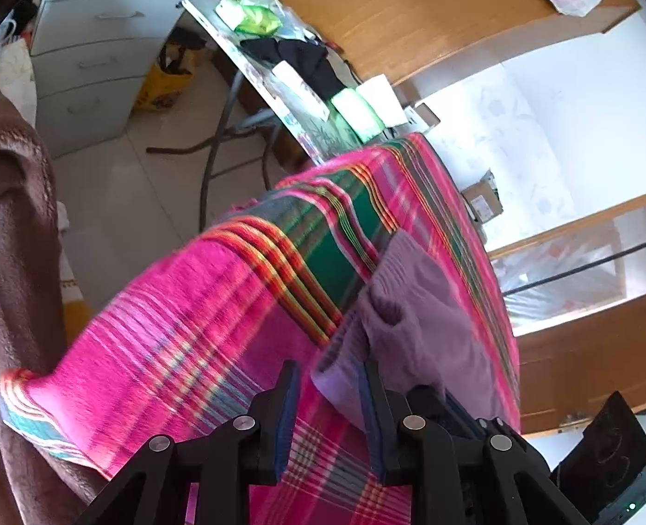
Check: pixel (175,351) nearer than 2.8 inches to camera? no
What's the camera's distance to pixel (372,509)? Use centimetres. about 12.8 centimetres
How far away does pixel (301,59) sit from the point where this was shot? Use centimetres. about 51.3 centimetres
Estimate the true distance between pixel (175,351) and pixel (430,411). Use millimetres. about 129 millimetres
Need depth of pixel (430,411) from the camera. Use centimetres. about 13.1 centimetres
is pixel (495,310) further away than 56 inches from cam no
